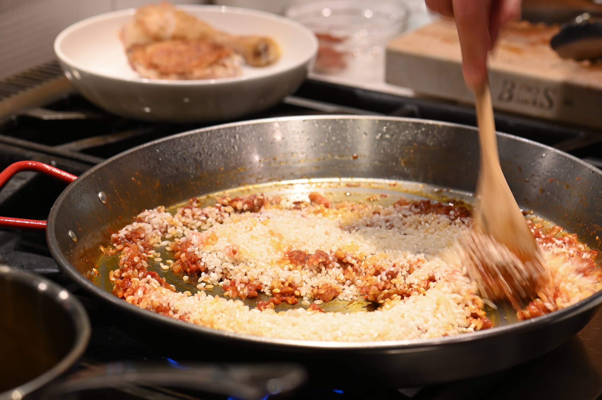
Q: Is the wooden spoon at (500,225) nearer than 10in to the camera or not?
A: no
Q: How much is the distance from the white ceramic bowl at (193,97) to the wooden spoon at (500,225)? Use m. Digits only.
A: 0.314
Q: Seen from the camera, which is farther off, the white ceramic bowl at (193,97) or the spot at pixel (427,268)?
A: white ceramic bowl at (193,97)
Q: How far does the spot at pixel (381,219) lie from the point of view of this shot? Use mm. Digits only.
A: 735
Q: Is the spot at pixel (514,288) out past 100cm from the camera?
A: no
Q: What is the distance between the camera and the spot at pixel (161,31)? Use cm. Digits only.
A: 89.0
